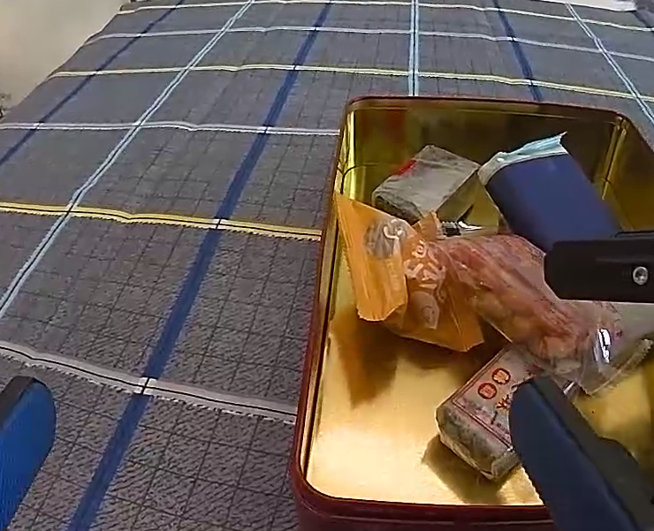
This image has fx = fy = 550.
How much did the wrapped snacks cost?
Can't tell from the photo.
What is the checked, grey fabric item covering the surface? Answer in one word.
Cloth
Please tell me whether the point at (80, 132) or the blue packet located at (545, 201) is farther from the camera.
the point at (80, 132)
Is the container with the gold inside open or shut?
Open.
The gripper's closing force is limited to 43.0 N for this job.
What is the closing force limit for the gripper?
The closing force limit is 43.0 N.
